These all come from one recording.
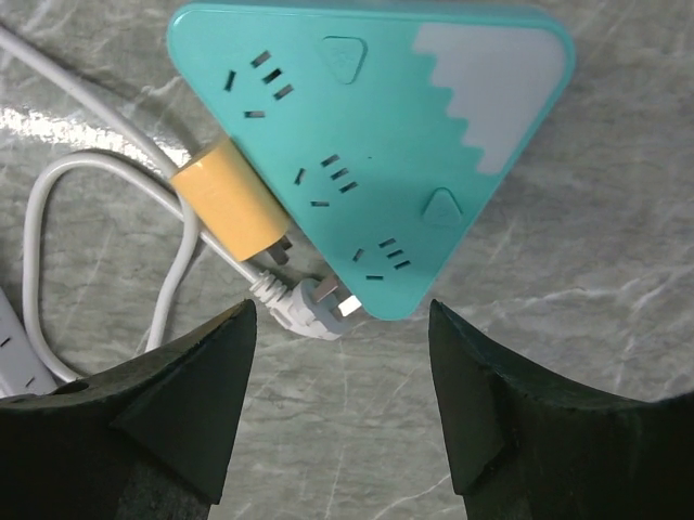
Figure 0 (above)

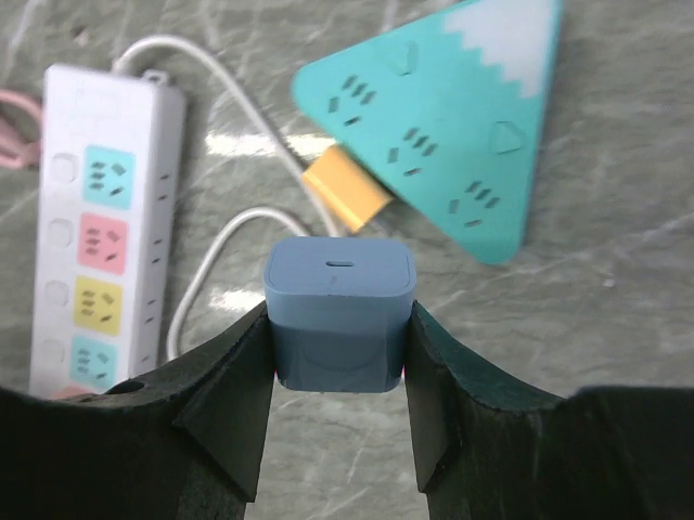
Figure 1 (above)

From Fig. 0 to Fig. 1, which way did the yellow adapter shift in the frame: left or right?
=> Right
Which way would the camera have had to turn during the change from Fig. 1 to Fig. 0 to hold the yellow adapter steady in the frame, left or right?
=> Left
